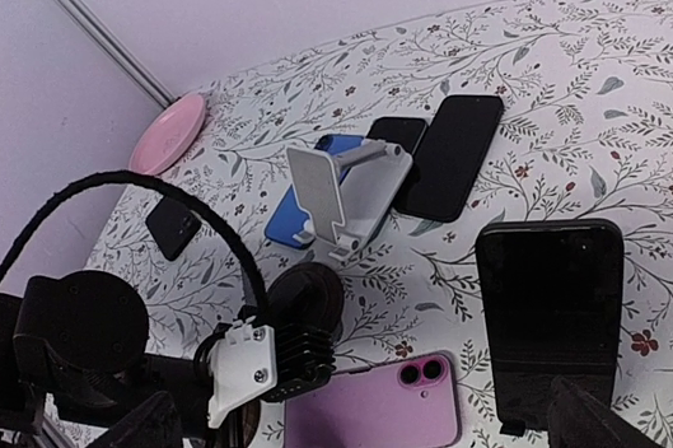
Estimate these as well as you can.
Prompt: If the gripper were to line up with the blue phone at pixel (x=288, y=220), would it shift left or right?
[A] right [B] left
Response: [B] left

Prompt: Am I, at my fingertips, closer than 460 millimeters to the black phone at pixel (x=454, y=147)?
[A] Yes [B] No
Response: [A] Yes

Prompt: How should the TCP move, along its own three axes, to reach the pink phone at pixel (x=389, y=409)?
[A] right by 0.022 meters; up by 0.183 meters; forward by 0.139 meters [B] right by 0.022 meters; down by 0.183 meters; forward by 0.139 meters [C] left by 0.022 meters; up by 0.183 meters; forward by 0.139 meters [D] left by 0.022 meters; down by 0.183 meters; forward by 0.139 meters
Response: [B] right by 0.022 meters; down by 0.183 meters; forward by 0.139 meters

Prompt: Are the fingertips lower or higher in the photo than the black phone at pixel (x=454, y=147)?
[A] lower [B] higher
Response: [A] lower

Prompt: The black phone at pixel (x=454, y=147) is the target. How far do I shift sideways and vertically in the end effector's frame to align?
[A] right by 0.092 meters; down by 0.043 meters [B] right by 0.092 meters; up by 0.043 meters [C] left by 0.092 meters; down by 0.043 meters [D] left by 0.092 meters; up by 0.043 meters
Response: [A] right by 0.092 meters; down by 0.043 meters

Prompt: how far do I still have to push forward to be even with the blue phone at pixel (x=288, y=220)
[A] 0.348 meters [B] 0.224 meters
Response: [A] 0.348 meters

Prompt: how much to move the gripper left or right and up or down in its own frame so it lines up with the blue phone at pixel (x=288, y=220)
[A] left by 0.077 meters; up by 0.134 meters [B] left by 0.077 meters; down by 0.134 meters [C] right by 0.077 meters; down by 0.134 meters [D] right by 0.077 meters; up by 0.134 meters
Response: [B] left by 0.077 meters; down by 0.134 meters

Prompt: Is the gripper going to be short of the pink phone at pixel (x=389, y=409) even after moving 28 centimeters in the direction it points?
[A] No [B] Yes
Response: [A] No

